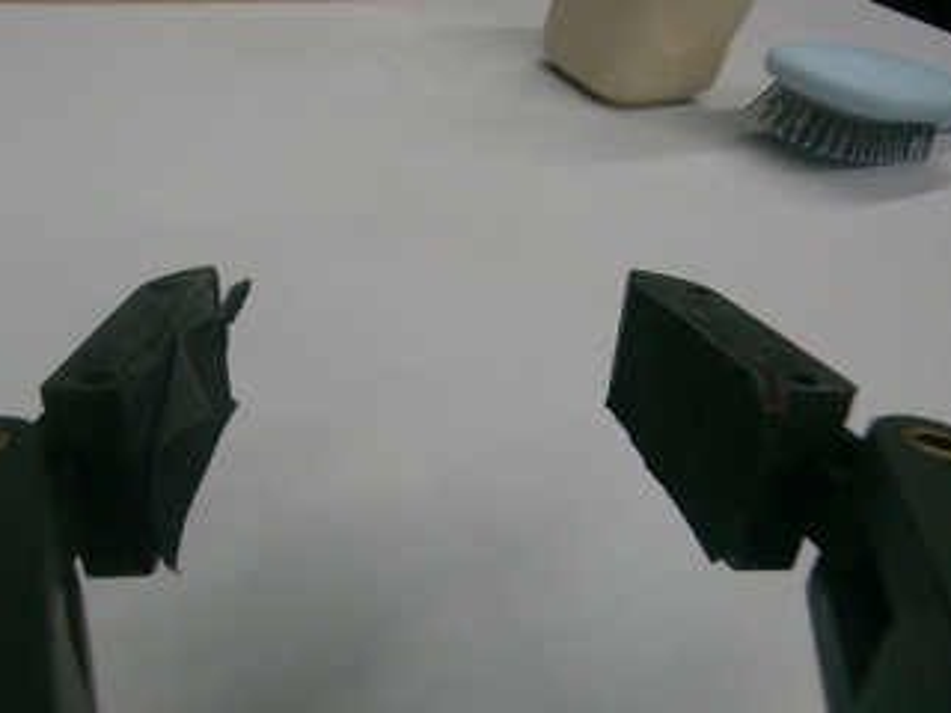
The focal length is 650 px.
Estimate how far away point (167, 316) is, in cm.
9.1
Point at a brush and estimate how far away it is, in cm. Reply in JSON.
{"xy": [854, 105], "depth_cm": 29.1}
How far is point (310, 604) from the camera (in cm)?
13.3
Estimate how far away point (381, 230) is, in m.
0.24
